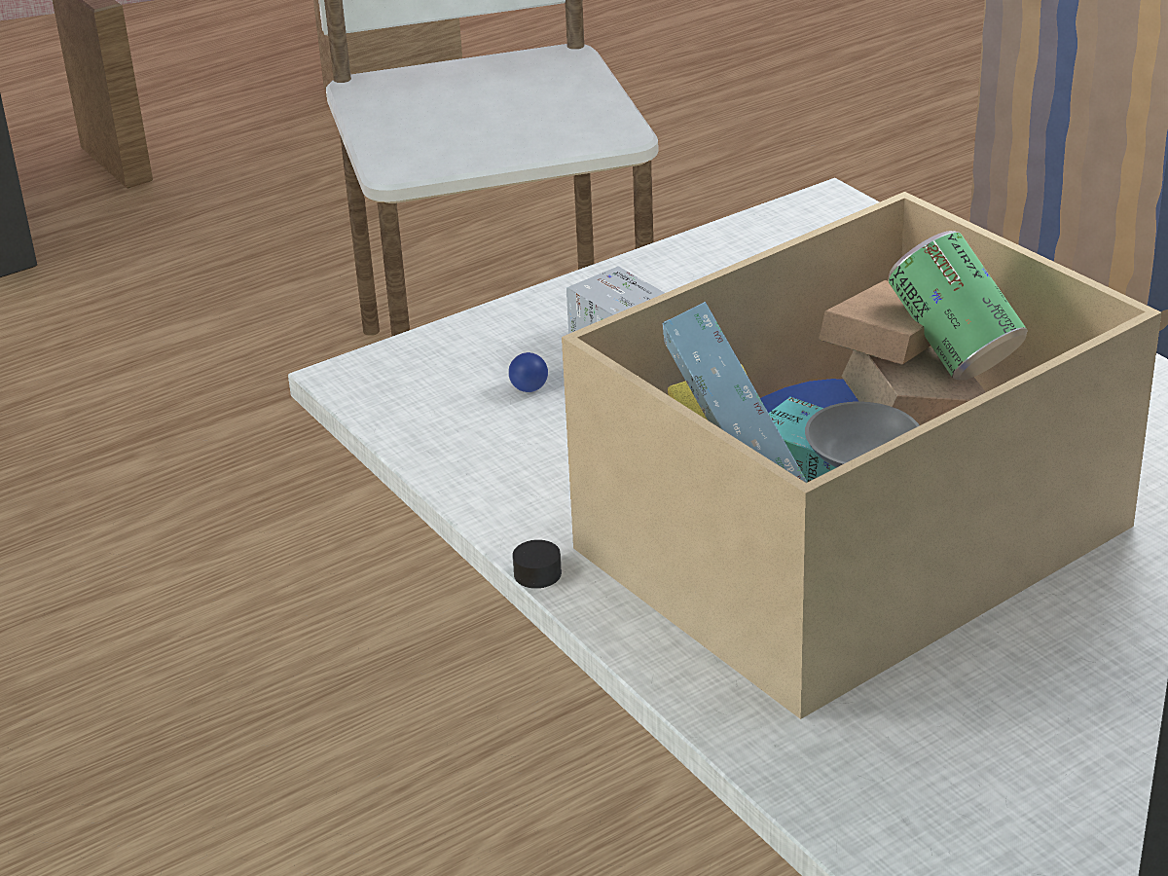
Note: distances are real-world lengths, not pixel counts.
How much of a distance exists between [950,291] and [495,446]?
48.8cm

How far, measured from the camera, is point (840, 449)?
5.518ft

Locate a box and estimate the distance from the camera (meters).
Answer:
(875,325), 1.707 meters

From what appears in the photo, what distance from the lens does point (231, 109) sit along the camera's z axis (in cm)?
425.6

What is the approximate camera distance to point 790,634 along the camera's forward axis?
1590 mm

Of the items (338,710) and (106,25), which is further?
(106,25)

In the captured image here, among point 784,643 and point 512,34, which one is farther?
point 512,34

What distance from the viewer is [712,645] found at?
1693 mm

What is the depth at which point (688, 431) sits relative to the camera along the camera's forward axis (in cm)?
160.1

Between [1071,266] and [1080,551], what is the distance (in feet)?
4.30

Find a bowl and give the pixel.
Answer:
[855, 429]

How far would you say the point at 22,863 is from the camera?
8.019 ft

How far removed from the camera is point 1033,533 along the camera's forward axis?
1721 mm

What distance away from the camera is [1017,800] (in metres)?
1.54

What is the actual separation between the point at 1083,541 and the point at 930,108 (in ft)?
8.10

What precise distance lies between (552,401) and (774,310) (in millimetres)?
289

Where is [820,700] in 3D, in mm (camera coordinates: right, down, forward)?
(189, 209, 1630)

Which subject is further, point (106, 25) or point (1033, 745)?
point (106, 25)

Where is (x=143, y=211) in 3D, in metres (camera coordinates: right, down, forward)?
(-0.837, -0.430, 3.878)
